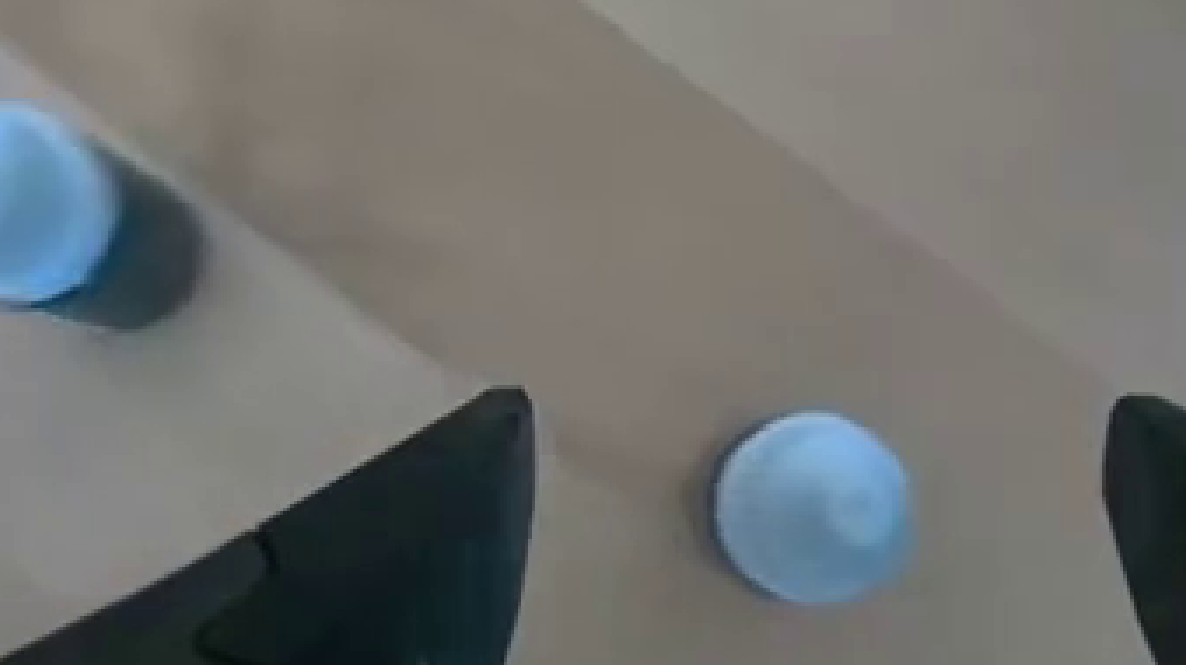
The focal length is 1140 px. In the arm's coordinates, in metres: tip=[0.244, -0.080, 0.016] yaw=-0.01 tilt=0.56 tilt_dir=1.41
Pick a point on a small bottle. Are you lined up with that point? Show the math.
Small bottle: at (813, 505)
Going straight down, the gripper lands at: (792, 471)
Gap right in the image ≈ 0.003 m
Gap up in the image ≈ -0.004 m
Image right, in the arm's axes = (cos(yaw), sin(yaw)) = (cos(-0.01), sin(-0.01)) = (1.000, -0.010)
Image up, in the arm's axes = (-sin(yaw), cos(yaw)) = (0.010, 1.000)
Move = gap right · image right + gap up · image up = 0.003 · (1.000, -0.010) + (-0.004) · (0.010, 1.000) = (0.003, -0.004) m
Target = tip + move = (0.244, -0.080) + (0.003, -0.004) = (0.247, -0.084) m
Length of the move = √(0.003² + (-0.004)²) = 0.005 m
Lined up (within 0.02 m)? 0.005 < 0.02, so yes
